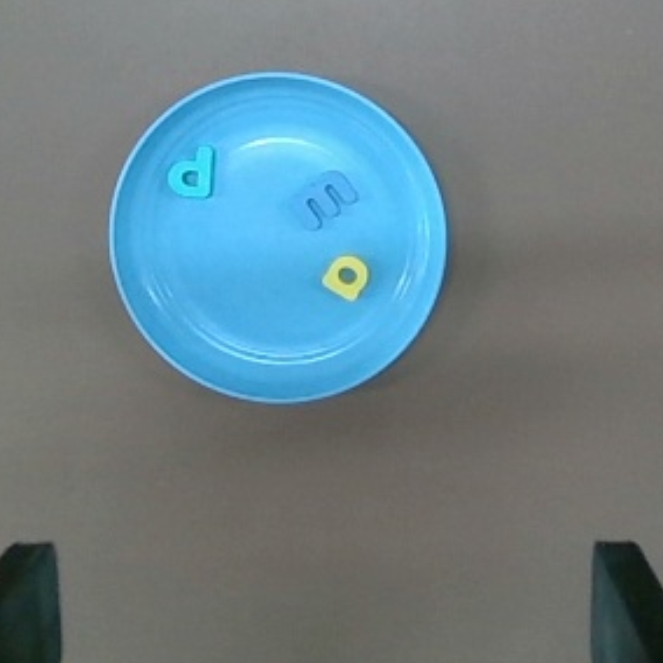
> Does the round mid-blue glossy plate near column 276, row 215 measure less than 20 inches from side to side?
Yes.
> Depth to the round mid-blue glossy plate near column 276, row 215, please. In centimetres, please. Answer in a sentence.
The round mid-blue glossy plate near column 276, row 215 has a depth from the camera of 54.9 centimetres.
